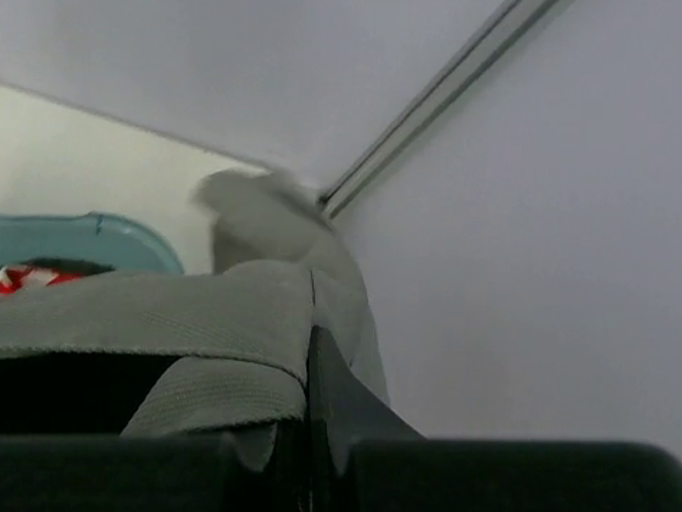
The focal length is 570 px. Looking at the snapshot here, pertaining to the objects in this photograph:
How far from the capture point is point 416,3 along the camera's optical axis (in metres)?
0.489

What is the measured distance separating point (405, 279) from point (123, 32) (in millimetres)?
366

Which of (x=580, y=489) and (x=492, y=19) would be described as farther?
(x=492, y=19)

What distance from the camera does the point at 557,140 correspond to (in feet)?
1.376

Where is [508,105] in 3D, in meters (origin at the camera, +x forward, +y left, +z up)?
(0.485, -0.141, 0.127)

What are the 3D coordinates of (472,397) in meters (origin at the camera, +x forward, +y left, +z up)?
(0.430, -0.099, -0.107)

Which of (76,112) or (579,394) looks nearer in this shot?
(579,394)

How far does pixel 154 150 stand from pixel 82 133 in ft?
0.270

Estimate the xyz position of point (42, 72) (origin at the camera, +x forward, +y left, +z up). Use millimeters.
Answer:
(590, 322, 198)

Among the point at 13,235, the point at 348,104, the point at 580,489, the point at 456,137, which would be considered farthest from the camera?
the point at 348,104

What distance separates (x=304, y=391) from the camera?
0.097 meters

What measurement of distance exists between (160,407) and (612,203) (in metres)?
0.339

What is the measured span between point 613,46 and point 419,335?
273mm

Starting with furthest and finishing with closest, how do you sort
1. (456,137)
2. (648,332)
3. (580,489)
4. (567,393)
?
(456,137), (567,393), (648,332), (580,489)

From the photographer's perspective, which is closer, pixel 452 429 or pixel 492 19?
pixel 452 429

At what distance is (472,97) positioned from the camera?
53.6cm

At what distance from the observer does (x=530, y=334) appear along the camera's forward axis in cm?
39.4

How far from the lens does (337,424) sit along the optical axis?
0.261 ft

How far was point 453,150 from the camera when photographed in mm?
546

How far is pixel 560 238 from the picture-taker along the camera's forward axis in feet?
1.289

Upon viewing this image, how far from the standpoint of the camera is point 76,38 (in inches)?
21.45

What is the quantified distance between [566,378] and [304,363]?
291 millimetres

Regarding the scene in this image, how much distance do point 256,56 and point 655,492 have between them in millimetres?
572
